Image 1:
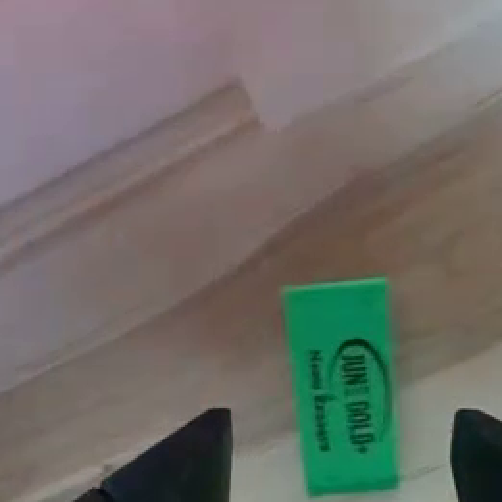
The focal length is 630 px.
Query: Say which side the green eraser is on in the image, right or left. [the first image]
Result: right
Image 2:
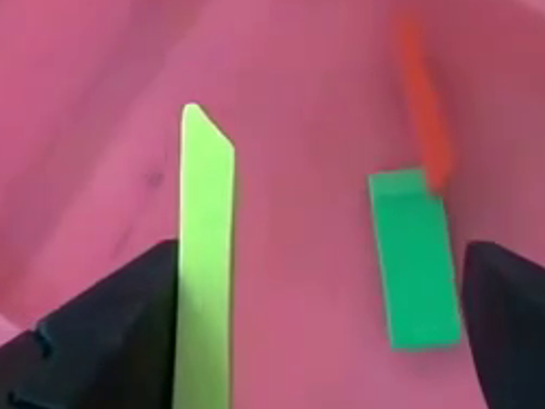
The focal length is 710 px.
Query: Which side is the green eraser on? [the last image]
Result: right
